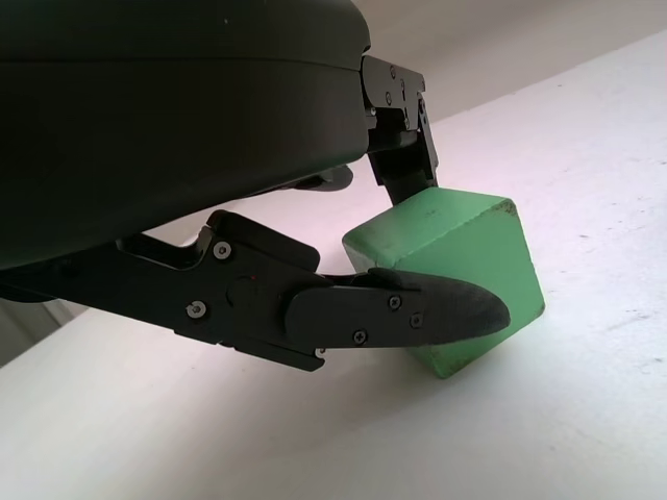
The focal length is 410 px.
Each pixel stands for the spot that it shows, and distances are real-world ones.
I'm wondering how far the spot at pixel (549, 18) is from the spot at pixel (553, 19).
Around 0.4cm.
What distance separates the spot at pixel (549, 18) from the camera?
It's 42.7cm away.
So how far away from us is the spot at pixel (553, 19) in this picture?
It's 42.6cm away.
